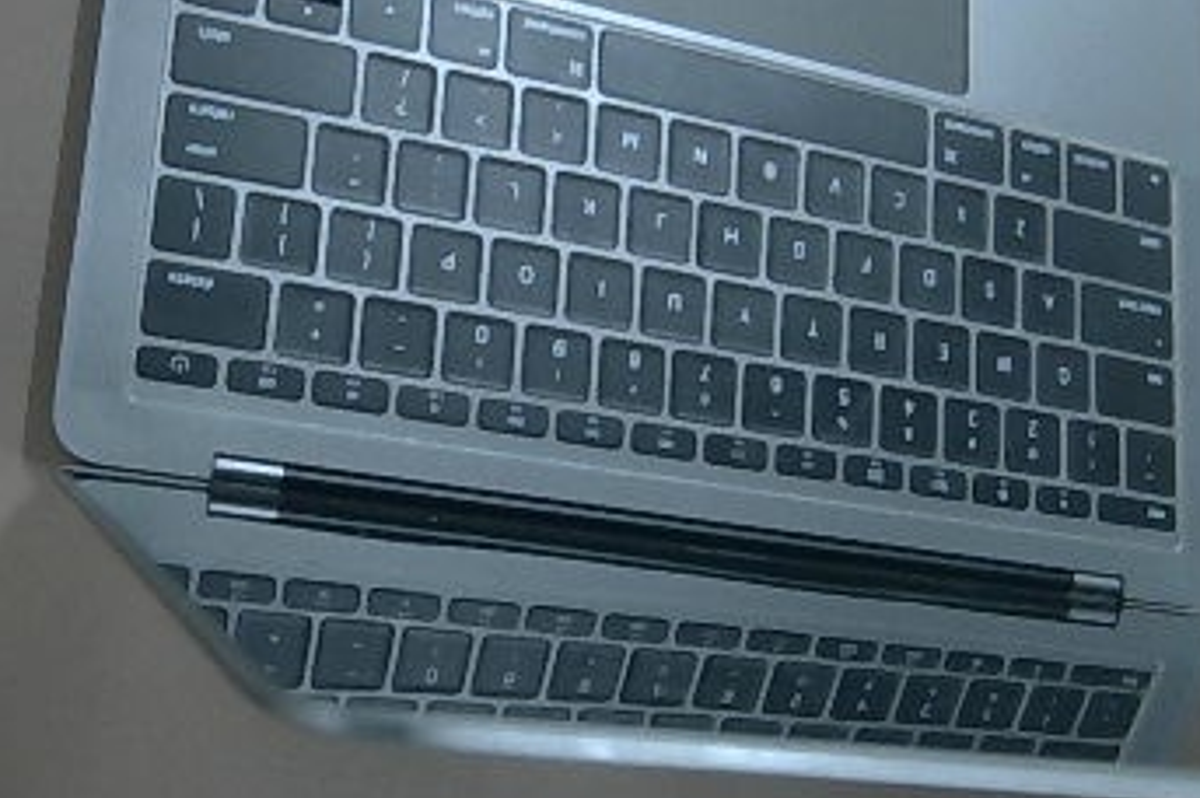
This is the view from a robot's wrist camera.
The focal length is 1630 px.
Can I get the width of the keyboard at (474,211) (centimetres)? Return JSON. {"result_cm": 10.0}
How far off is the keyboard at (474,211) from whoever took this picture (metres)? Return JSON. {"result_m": 0.368}
